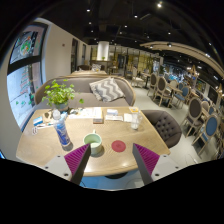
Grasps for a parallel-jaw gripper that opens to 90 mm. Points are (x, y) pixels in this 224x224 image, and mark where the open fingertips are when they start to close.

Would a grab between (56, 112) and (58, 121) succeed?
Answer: Yes

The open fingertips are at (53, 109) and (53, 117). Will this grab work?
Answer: No

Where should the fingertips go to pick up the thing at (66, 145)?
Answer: [[51, 118], [63, 117]]

